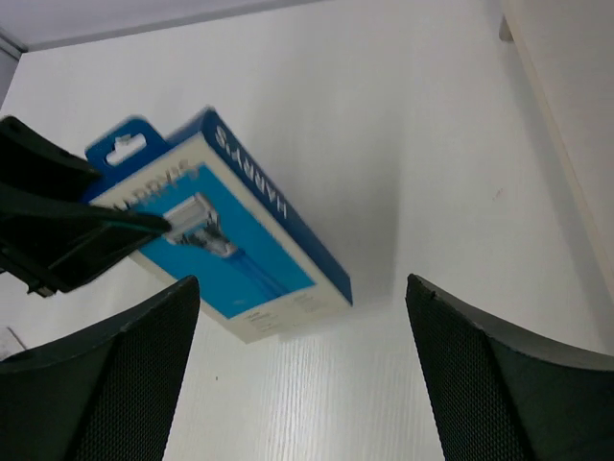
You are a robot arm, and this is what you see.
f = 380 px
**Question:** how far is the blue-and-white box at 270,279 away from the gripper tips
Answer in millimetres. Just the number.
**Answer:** 137

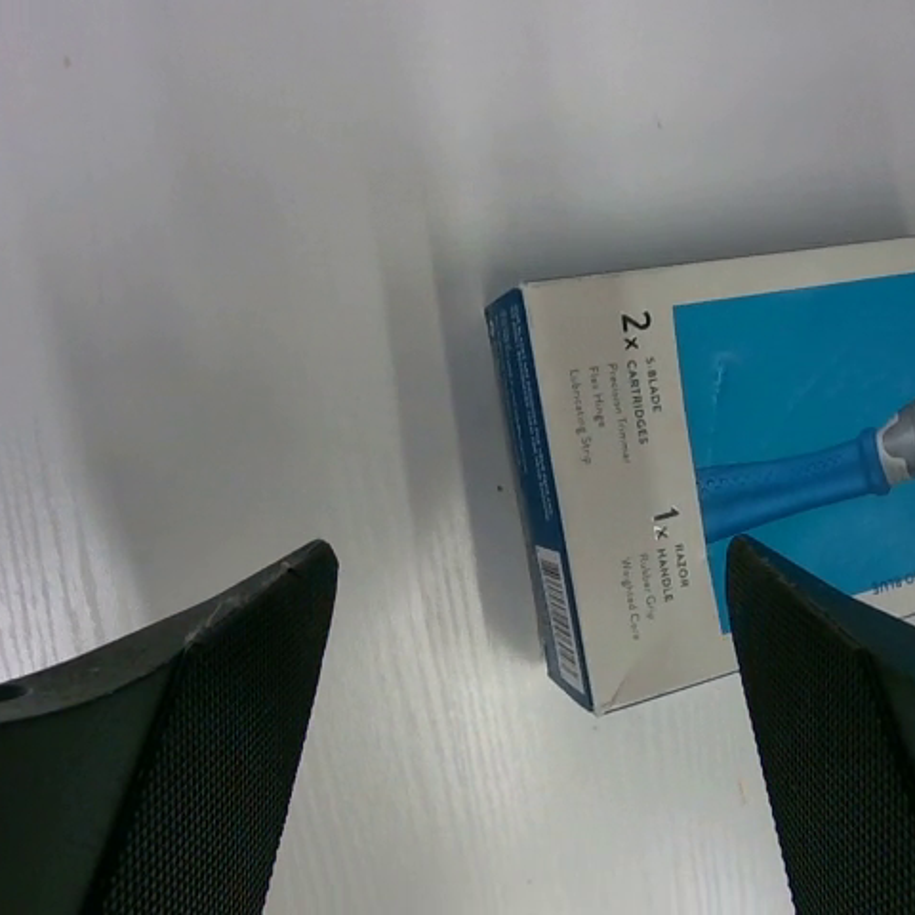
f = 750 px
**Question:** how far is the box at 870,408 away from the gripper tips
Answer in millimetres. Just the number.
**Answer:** 123

